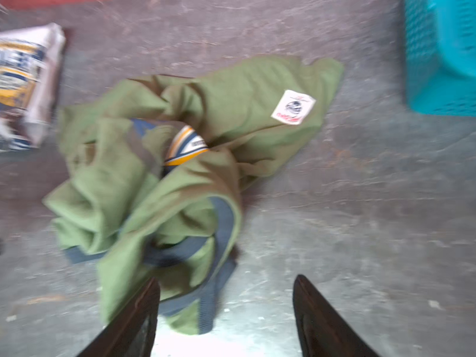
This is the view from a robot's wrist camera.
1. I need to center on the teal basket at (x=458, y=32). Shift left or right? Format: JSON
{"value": "right"}
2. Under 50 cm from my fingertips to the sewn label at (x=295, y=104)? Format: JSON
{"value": true}
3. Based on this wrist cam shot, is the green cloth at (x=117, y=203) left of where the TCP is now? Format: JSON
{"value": true}
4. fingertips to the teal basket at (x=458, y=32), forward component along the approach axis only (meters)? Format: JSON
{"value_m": 0.113}
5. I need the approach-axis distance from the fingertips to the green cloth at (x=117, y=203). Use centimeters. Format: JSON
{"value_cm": 8.5}
